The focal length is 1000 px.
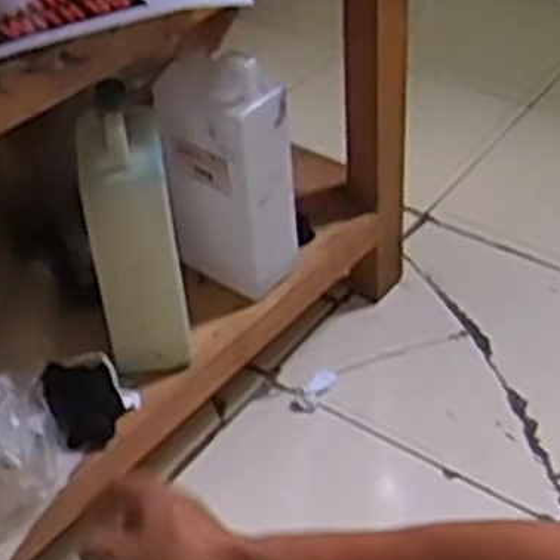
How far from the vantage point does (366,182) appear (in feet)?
3.129

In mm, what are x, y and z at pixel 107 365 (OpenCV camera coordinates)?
(-129, 63, 765)

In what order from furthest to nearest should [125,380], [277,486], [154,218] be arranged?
1. [277,486]
2. [125,380]
3. [154,218]

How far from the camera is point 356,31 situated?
862 millimetres

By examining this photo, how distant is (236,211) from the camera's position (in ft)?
2.657

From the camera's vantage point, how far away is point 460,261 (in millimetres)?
1118

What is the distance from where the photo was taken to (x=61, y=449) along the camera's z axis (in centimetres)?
73.7

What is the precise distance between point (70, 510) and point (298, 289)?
0.876 feet

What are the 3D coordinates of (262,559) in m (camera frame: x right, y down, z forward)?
(-0.009, 0.149, 0.556)

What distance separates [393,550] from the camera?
0.513 metres

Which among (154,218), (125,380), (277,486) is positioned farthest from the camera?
(277,486)

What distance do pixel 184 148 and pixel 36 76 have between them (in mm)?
256

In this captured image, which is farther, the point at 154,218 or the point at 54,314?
the point at 54,314

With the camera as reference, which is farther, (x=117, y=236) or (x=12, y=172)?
(x=12, y=172)

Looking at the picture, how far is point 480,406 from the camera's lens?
93.1 centimetres

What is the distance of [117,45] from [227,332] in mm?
302

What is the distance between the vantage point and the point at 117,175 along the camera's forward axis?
68.9cm

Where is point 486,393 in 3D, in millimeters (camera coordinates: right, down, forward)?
(194, 105, 944)

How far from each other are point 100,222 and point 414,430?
356mm

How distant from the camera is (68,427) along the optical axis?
2.473 ft

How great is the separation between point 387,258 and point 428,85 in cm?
44.1

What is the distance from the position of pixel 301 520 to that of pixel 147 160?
444 millimetres

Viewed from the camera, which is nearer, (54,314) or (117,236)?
(117,236)
